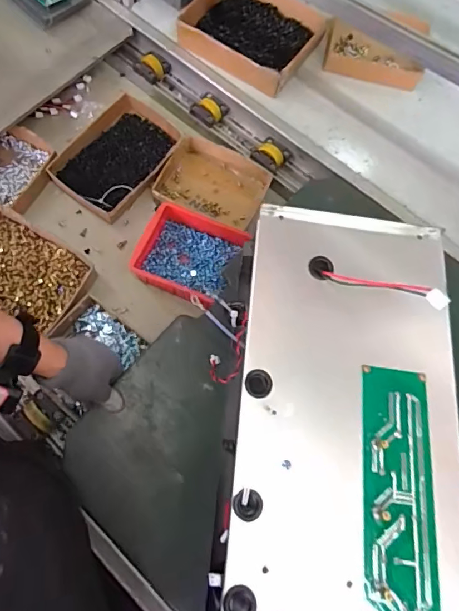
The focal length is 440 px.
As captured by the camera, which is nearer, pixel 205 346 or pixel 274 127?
pixel 205 346

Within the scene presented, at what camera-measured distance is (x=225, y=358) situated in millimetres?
614

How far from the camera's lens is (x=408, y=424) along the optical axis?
1.436ft

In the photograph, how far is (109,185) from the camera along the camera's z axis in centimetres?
74.9

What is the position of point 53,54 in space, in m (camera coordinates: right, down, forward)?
(-0.330, -0.471, 0.748)

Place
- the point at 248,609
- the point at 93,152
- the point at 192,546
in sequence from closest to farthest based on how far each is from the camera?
the point at 248,609, the point at 192,546, the point at 93,152

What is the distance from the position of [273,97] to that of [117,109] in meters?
0.292

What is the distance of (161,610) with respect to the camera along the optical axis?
54.9cm

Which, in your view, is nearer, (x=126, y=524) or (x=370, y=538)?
(x=370, y=538)

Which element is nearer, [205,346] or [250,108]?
[205,346]

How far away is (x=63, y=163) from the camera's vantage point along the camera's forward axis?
74.8 centimetres

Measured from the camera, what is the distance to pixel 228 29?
77.8 centimetres

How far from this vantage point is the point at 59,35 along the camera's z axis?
75.7 centimetres

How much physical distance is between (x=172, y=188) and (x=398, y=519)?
0.591 meters

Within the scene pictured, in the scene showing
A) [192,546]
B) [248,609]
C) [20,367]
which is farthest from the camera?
[192,546]

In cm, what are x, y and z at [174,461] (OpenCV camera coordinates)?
(-7.5, 19.7, 60.0)

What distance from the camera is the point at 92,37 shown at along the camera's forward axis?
0.765 meters

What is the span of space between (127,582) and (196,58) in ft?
2.697

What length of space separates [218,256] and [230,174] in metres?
0.165

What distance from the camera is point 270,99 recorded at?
0.764 meters

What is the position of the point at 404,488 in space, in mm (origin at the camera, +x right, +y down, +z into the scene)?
(148, 154, 423)

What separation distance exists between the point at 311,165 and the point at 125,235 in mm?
349

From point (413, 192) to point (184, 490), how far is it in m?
0.582
